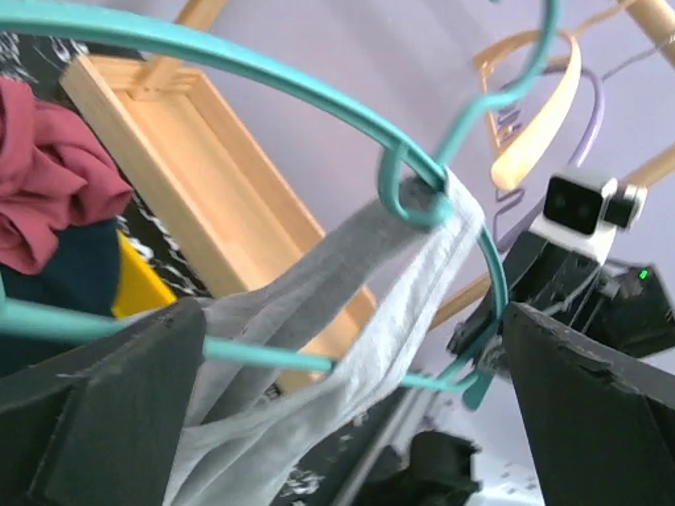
Compared with the point at [445, 50], is the point at [444, 436] farther from the camera?
A. Yes
B. No
B.
Can you tell how far the point at [373, 336] is from the camera?
A. 232 mm
B. 24 mm
C. 108 mm
D. 51 mm
A.
How much distance separates the camera from the point at [167, 86]?
A. 1191 mm
B. 565 mm
C. 820 mm
C.
From this vantage point, how far off is the point at [64, 266]?
A. 419 mm
B. 618 mm
A.
I want the one farther from the camera, the point at [303, 152] or the point at [653, 120].
A. the point at [303, 152]
B. the point at [653, 120]
A.
